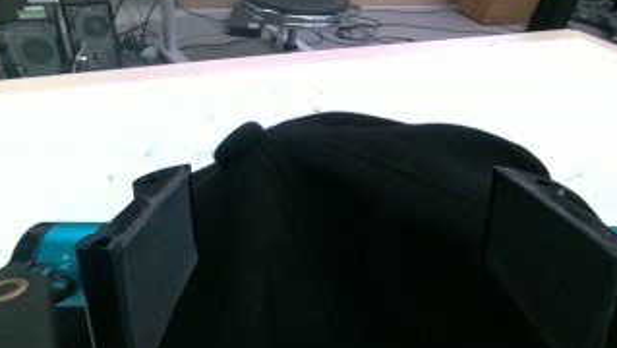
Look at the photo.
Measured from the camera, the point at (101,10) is 139.1 centimeters away.
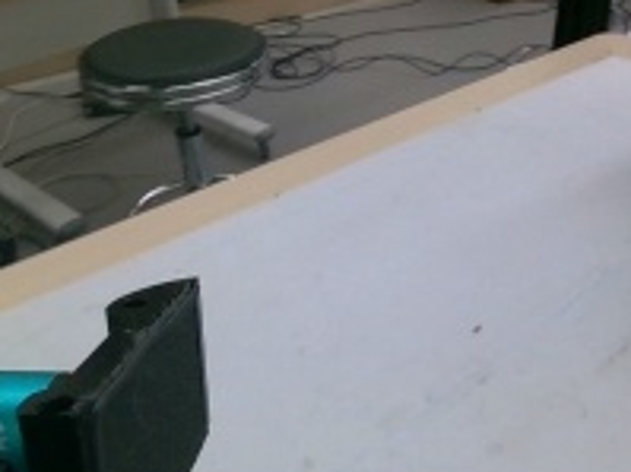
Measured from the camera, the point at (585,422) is 29.7 centimeters away.
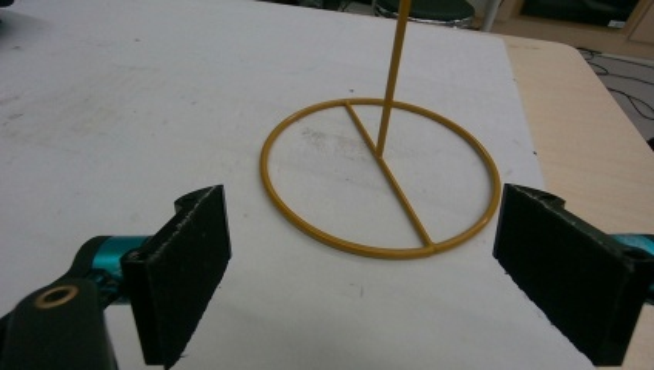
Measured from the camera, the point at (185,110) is 26.8 centimeters away.
